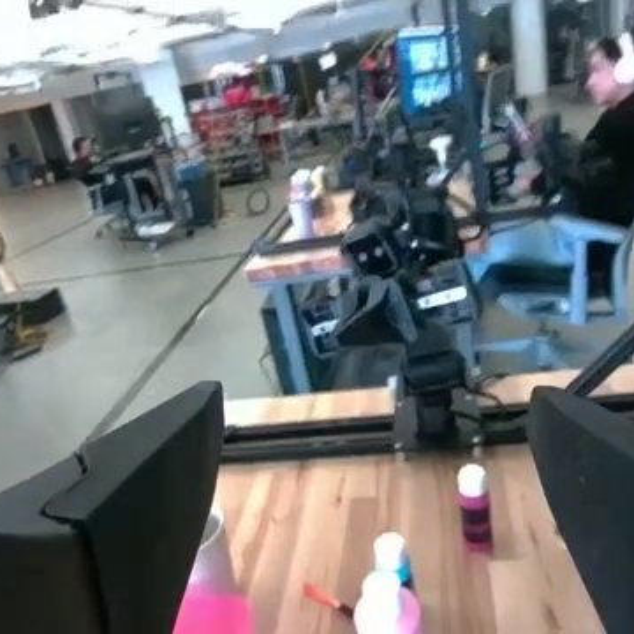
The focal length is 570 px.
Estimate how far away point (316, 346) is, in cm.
59.2
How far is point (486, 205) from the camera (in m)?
1.986
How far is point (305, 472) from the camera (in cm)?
82.7
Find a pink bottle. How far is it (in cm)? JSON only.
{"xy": [386, 599], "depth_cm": 42.0}
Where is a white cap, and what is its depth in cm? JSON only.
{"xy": [472, 474], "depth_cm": 61.0}
